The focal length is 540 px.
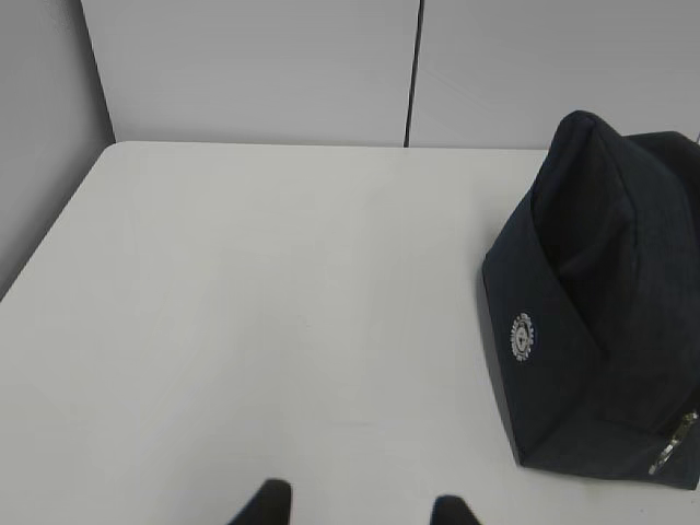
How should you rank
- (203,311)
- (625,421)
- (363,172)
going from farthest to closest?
(363,172), (203,311), (625,421)

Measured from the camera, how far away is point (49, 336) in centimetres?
45.7

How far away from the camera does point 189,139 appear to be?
2.409 ft

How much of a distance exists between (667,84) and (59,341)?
0.716m

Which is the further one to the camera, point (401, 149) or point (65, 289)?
point (401, 149)

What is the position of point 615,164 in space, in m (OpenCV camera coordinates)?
(0.170, -0.051, 0.347)

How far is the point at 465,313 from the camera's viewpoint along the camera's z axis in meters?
0.485

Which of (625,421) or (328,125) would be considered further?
(328,125)

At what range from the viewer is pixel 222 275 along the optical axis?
518 mm

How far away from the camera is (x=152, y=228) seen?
22.51 inches

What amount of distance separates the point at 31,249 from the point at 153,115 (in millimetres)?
230

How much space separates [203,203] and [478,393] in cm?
36.1

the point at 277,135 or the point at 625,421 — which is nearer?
the point at 625,421

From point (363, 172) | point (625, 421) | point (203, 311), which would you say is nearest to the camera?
point (625, 421)

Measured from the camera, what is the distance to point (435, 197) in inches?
24.67

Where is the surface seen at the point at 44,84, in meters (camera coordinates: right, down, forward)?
(-0.343, -0.180, 0.610)

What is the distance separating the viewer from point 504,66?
652 mm

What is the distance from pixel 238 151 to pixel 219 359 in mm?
338

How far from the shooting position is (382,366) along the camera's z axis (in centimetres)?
43.8

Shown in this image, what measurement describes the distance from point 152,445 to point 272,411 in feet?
0.282

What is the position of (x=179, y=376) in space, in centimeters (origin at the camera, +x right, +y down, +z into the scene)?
(-13.4, 10.4, 42.7)

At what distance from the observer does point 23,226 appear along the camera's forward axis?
581 millimetres

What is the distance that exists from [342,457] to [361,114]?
1.496 feet
